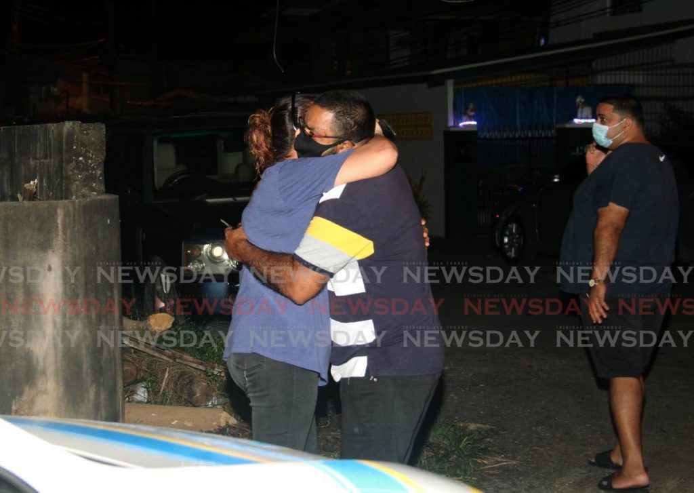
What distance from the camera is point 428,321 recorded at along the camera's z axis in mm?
3281

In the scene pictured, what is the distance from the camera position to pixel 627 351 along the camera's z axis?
4625 mm

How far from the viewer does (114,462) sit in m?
2.35

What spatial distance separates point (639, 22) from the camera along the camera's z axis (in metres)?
23.2

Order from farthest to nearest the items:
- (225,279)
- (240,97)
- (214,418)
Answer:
(240,97)
(225,279)
(214,418)

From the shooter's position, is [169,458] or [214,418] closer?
[169,458]

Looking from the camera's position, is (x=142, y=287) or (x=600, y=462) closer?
(x=600, y=462)

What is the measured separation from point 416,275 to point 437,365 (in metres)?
0.34

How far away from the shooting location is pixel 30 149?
15.1ft

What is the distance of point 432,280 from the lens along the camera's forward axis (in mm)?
11711

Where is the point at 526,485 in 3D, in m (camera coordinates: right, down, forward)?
(0.97, 1.29, 4.94)

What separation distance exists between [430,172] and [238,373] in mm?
13155

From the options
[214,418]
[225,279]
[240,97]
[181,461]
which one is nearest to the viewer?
[181,461]

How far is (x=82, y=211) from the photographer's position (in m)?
4.45

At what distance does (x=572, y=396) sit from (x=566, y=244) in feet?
6.47

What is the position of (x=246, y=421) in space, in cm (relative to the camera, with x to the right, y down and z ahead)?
(-62, 108, 565)

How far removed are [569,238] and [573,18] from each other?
1867 cm

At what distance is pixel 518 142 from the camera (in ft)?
53.3

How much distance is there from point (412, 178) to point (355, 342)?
541 inches

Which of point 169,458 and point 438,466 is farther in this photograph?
point 438,466

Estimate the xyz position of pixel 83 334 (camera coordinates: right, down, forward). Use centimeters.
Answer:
(-129, 43, 448)

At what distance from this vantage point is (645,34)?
15344 mm

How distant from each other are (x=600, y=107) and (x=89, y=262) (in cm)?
278
